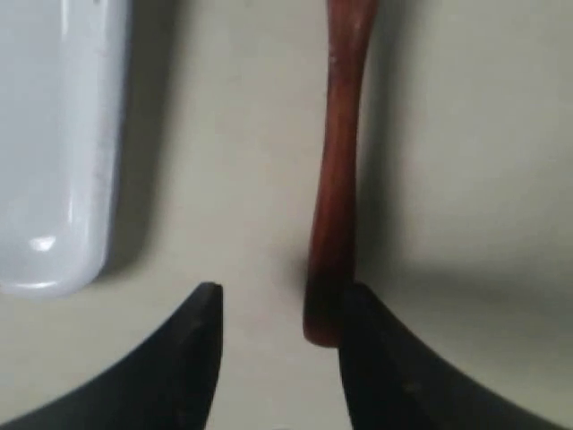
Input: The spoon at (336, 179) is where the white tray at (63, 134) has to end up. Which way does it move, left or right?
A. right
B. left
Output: A
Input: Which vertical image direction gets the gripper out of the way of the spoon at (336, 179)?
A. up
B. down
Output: B
